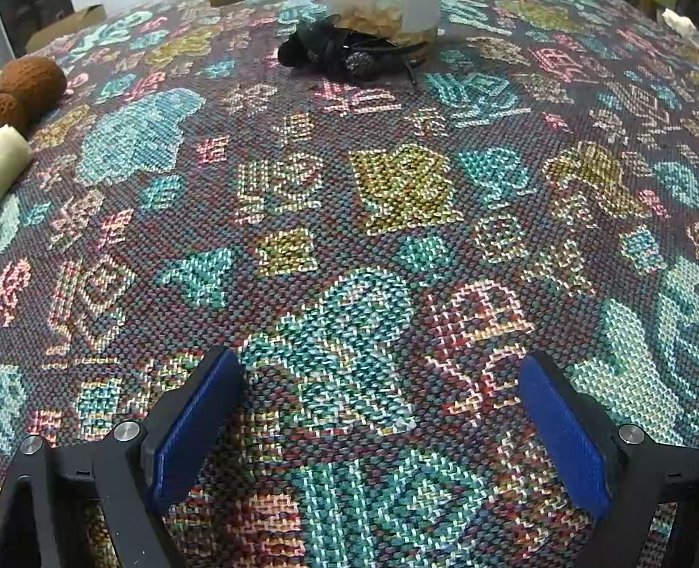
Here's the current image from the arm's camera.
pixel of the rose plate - Not in view
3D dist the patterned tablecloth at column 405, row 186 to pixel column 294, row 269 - 5.9 centimetres
